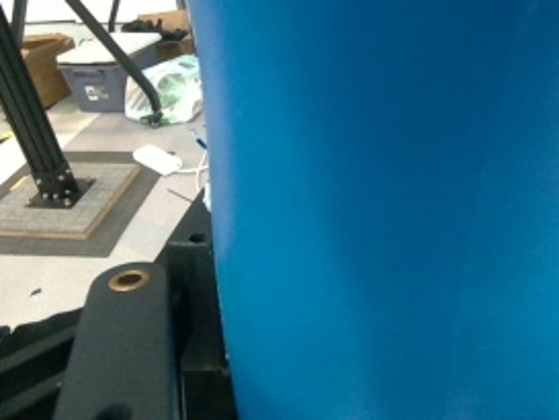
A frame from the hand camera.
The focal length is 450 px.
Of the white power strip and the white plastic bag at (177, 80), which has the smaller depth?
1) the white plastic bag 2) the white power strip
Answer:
2
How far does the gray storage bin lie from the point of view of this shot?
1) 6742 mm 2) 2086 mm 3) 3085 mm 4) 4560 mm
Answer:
2
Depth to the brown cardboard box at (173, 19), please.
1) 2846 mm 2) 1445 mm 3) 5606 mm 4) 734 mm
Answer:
1
